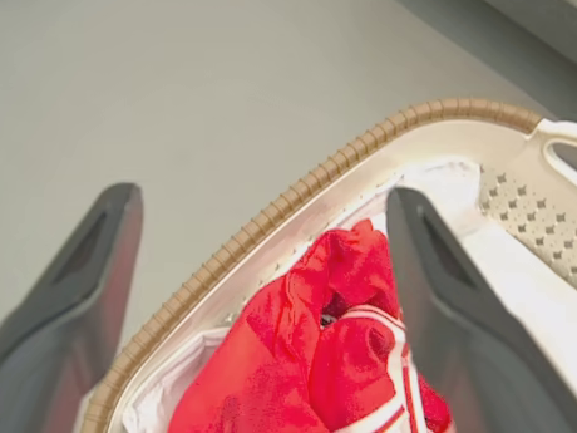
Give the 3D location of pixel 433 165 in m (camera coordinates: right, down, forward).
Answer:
(0.078, -0.028, 0.340)

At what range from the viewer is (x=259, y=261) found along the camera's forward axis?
1.068 feet

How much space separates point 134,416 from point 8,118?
29.4cm

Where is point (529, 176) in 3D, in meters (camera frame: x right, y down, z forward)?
(0.123, -0.020, 0.324)

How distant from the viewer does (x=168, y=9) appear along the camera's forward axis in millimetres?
527

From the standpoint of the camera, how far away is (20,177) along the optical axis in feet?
1.461

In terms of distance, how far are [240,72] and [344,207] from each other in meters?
0.203

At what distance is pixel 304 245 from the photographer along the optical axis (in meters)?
0.337

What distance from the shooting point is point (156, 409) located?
294 mm

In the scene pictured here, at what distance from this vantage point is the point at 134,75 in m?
0.492

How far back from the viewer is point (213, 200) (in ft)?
1.440

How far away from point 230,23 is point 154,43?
6.5 centimetres

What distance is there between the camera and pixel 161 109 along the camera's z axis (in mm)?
477

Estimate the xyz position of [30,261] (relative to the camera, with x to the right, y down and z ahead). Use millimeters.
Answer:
(-177, 31, 414)

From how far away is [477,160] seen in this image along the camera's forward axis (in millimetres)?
336

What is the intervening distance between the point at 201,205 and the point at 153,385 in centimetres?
16.4
